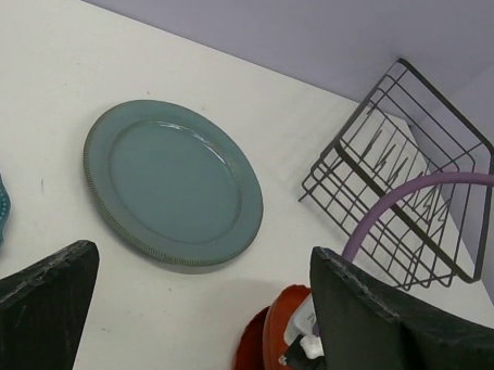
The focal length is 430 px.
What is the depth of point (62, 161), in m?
0.44
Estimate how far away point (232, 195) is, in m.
0.52
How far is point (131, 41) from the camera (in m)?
0.59
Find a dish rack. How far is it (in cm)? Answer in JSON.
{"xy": [405, 132], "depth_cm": 88.5}
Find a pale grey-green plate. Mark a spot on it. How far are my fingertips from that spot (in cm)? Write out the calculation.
Where the fingertips would meet: pixel (200, 254), depth: about 14.9 cm
Pale grey-green plate: pixel (173, 183), depth: about 48.4 cm
Ahead = object depth - fingertip depth = 48.4 - 14.9 = 33.5 cm
Right of the fingertips: about -4.5 cm
Down from the fingertips: about -4.3 cm
Total distance = sqrt(ahead^2 + right^2 + down^2) = sqrt(33.5^2 + (-4.5)^2 + (-4.3)^2) = 34.1 cm
